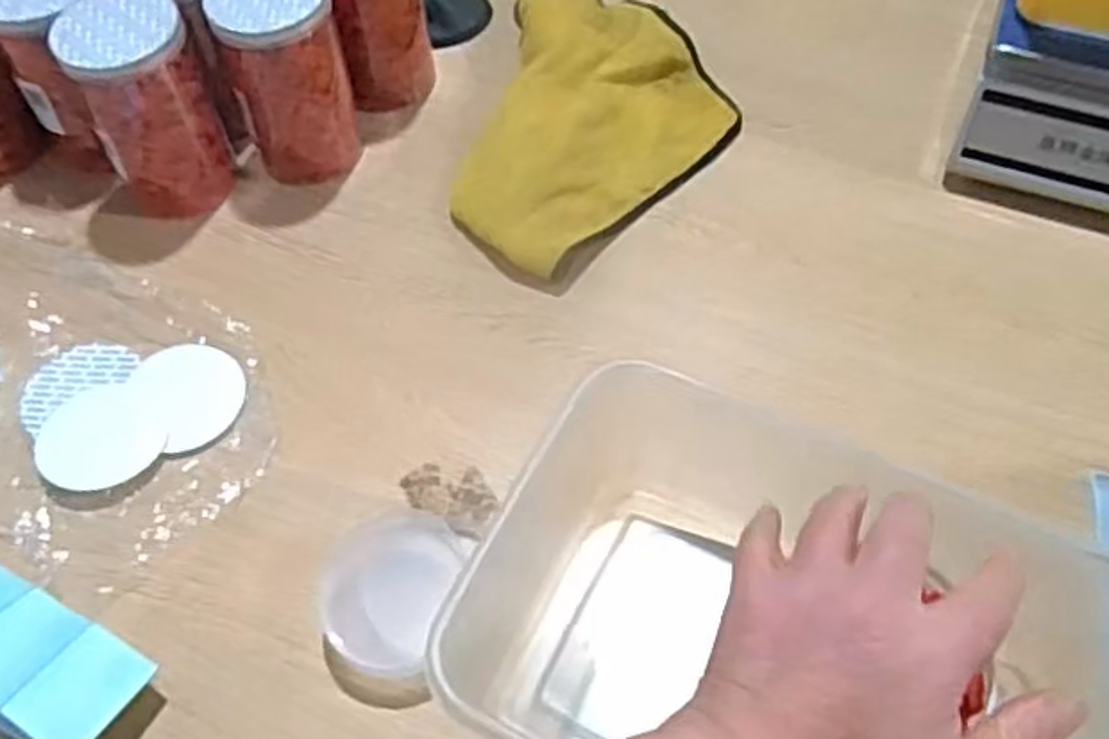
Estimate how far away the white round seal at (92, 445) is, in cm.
65.3
